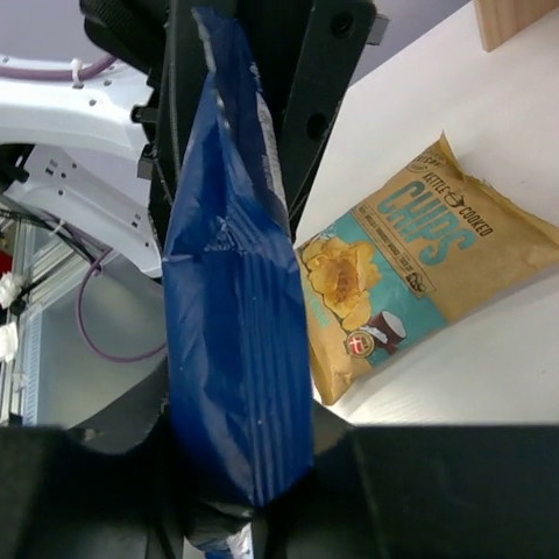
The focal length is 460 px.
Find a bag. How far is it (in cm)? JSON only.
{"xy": [434, 243], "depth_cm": 45.2}
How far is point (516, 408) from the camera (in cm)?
40.9
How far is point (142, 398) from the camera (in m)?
0.092
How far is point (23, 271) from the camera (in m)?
1.108
